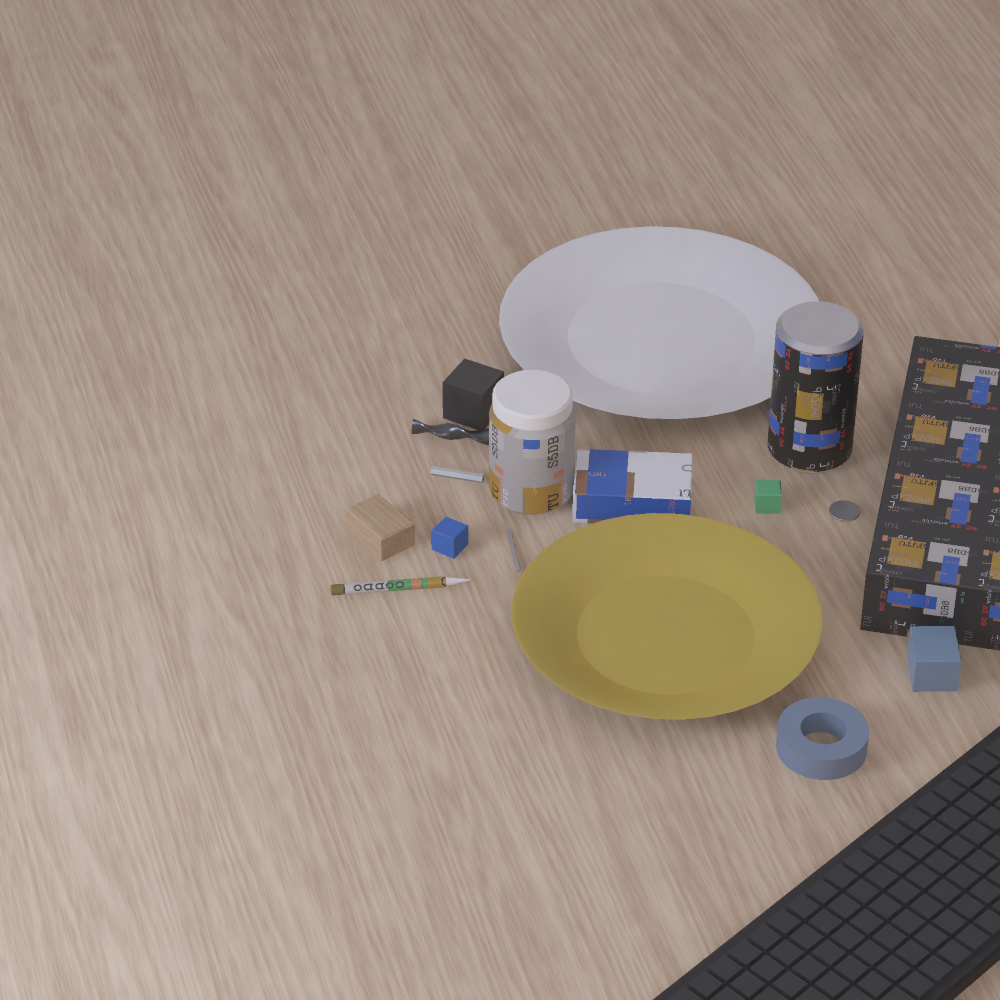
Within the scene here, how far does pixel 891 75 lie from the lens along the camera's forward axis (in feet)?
9.385

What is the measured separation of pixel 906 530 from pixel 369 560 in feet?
1.305

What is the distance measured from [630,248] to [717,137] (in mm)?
213

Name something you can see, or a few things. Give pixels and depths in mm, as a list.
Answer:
- coin (844, 511): 2374 mm

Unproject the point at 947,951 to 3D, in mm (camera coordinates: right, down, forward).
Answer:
(288, 290, 2008)

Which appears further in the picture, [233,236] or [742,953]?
[233,236]

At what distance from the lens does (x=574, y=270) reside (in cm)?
259.7

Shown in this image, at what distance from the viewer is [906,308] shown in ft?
8.465

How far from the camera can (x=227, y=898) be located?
81.29 inches

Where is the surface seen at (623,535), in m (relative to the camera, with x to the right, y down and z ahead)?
(0.092, 0.026, 2.325)

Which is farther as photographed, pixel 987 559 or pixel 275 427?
pixel 275 427

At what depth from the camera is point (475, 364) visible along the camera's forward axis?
2.459 meters

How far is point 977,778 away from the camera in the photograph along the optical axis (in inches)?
83.87

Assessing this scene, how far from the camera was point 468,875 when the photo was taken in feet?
6.830

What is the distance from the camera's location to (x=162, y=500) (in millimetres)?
2384

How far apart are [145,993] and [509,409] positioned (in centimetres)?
54.8

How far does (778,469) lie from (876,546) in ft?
0.580

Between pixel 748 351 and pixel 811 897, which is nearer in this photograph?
pixel 811 897
